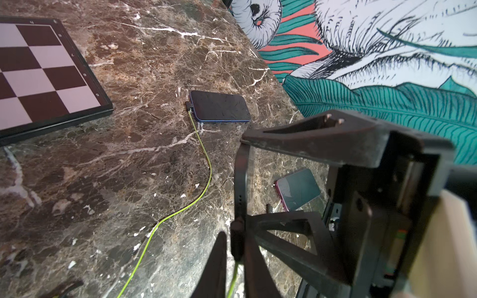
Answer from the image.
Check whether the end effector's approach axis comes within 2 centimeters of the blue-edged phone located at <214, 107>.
Nope.
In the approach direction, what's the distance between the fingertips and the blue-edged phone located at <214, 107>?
29.8 centimeters.
